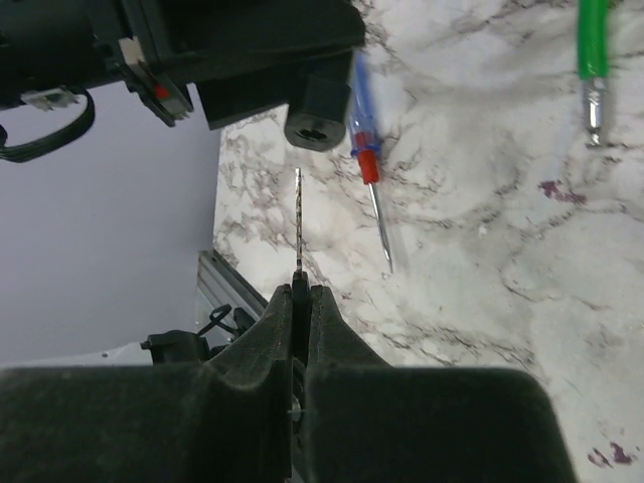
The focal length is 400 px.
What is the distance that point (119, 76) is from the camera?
177 mm

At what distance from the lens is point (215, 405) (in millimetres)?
43

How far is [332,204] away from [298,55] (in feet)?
0.733

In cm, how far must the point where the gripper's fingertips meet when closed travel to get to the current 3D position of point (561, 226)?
14.6

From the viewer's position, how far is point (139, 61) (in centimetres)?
14.1

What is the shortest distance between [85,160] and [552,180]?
60.4 centimetres

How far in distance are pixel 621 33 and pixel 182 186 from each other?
24.05 inches

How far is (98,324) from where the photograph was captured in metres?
0.659

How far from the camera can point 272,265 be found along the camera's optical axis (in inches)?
19.18

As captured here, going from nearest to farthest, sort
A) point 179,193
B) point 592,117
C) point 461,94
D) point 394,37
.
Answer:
point 592,117, point 461,94, point 394,37, point 179,193

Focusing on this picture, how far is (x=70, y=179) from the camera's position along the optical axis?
0.572 metres

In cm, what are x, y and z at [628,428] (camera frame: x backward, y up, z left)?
(-18.5, -8.7, -14.4)

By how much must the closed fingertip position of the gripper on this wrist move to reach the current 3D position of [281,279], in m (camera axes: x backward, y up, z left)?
(-0.323, -0.022, 0.046)

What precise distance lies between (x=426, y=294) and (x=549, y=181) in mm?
114

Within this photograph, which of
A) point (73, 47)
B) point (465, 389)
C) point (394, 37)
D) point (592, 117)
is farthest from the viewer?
point (394, 37)

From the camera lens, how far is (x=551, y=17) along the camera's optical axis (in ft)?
0.677

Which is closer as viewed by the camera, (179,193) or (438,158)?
(438,158)

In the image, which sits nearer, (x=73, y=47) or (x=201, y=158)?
(x=73, y=47)

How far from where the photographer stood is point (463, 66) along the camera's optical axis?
25.2 centimetres

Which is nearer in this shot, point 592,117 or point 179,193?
point 592,117

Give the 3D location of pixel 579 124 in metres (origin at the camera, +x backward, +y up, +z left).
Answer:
(-0.198, 0.061, -0.129)

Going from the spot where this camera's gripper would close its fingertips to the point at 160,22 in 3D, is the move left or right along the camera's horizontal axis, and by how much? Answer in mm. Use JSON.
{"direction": "left", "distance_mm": 50}

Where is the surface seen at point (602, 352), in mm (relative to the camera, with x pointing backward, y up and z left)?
(-193, -54, -138)

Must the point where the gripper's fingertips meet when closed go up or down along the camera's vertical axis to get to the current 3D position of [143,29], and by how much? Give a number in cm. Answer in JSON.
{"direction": "up", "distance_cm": 9.3}

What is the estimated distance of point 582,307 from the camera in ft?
0.656

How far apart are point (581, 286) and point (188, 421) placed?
0.709 feet
